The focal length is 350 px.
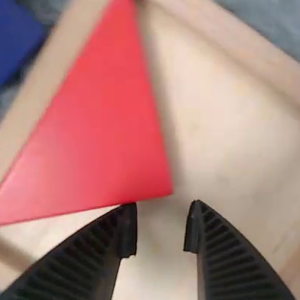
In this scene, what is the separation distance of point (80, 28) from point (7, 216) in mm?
75

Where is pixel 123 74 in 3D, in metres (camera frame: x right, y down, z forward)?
(-0.009, -0.027, 0.124)

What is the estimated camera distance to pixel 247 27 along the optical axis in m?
0.119

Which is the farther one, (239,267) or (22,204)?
(22,204)

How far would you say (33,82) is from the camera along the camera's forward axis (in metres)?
0.125

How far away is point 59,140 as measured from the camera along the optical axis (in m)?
0.127

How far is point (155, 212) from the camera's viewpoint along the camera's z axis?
13.5cm

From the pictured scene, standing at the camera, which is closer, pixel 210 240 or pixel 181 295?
pixel 210 240

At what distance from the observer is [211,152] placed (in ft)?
0.432

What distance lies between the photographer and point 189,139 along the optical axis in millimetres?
132

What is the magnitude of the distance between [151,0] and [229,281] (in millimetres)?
93

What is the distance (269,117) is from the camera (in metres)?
0.128

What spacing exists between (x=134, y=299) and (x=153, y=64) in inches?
3.64

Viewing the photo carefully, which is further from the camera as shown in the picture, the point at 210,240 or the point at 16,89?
the point at 16,89

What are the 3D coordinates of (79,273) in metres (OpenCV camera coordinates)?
(-0.018, 0.032, 0.091)

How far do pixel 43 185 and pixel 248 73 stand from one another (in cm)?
8.6

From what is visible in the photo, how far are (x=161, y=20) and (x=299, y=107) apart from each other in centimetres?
5.8

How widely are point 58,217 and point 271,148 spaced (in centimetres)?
8.6

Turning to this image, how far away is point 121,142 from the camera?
12.7 cm

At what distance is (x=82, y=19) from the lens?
121 millimetres

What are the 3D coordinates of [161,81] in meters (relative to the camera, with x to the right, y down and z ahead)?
(0.004, -0.025, 0.129)
